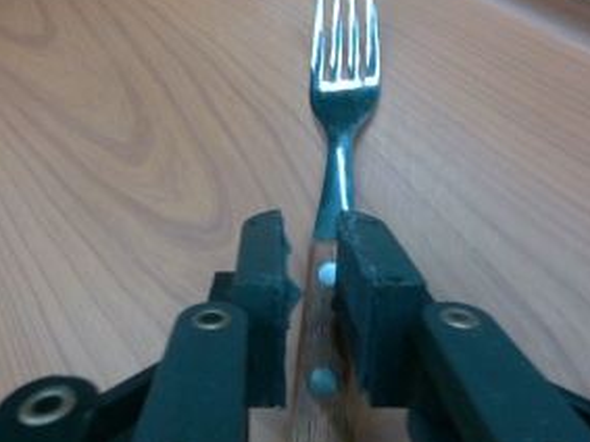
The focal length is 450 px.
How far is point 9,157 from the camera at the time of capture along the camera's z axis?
16.9 cm

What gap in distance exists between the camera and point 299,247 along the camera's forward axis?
12.1cm

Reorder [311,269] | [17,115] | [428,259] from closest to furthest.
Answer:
[311,269], [428,259], [17,115]

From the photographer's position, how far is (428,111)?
0.496 ft

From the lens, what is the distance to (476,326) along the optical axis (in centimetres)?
6.8

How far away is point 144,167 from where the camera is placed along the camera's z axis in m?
0.16

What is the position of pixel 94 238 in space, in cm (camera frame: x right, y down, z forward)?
(-6.6, 0.6, 14.7)

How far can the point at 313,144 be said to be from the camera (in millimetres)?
151

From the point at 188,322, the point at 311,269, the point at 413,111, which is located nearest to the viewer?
the point at 188,322

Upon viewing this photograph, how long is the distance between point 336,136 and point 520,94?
61 mm

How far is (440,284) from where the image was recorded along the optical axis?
124 mm

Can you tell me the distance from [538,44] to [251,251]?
0.14m

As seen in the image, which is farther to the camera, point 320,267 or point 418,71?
point 418,71

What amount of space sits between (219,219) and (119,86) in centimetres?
7.9

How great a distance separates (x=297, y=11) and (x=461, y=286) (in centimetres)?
12.7

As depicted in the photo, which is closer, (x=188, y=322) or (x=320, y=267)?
(x=188, y=322)

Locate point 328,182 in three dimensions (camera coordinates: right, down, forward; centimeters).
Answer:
(1.0, -1.1, 13.3)

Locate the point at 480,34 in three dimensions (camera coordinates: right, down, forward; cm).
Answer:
(6.6, -6.6, 16.4)

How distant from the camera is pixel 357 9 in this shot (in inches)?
6.92

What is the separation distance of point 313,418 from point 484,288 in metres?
0.06

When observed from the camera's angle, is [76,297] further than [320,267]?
Yes

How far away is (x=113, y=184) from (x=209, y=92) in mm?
49

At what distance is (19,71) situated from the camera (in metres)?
0.19
